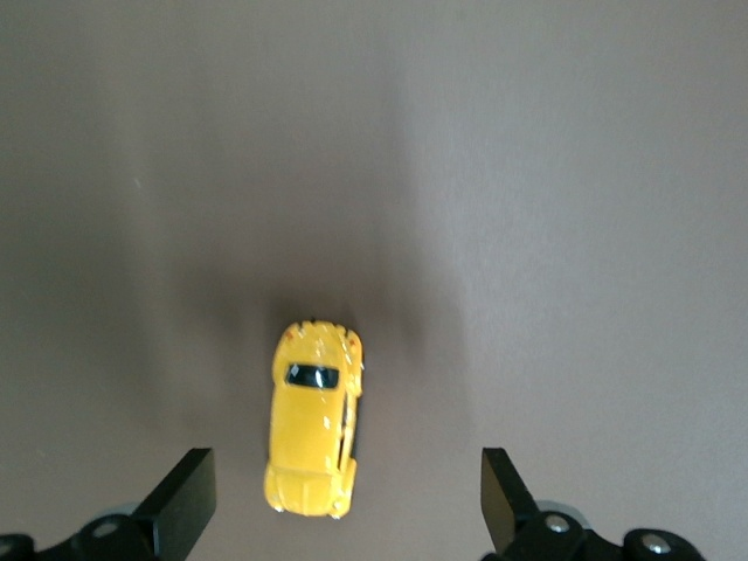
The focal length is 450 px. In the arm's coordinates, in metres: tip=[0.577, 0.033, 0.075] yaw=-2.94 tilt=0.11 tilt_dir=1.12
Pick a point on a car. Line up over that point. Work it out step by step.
Car: pixel (313, 422)
Going straight down, the gripper lands at: (369, 373)
Error right in the image: about -0.024 m
Error up in the image: about -0.011 m
Image right, in the arm's axes = (cos(yaw), sin(yaw)) = (cos(-2.94), sin(-2.94)) = (-0.980, -0.200)
Image up, in the arm's axes = (-sin(yaw), cos(yaw)) = (0.200, -0.980)
Move = error right * image right + error up * image up = -0.024 * (-0.980, -0.200) + (-0.011) * (0.200, -0.980) = (0.021, 0.016) m
Goal = tip + move = (0.577, 0.033) + (0.021, 0.016) = (0.598, 0.049) m
Distance to move = sqrt(0.021^2 + 0.016^2) = 0.026 m
Lined up to begin with (within 0.02 m)? 0.026 >= 0.02, so no
